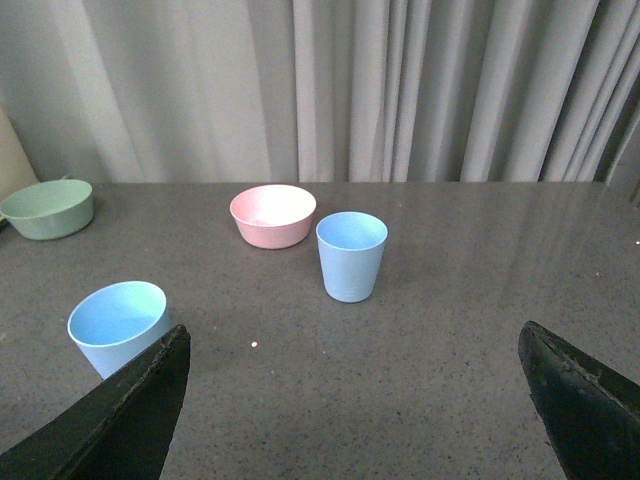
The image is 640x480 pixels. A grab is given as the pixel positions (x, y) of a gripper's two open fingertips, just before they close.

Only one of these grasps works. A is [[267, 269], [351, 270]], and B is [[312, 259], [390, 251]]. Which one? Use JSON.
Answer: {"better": "B", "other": "finger_hits_object"}

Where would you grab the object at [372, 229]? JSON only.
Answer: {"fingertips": [[310, 249], [390, 253]]}

